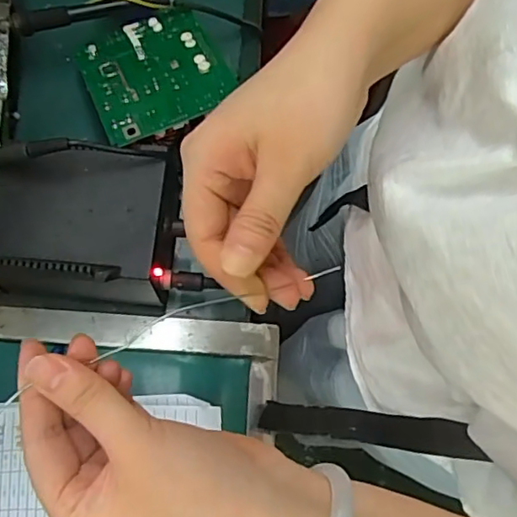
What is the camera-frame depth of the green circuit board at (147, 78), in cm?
52.1
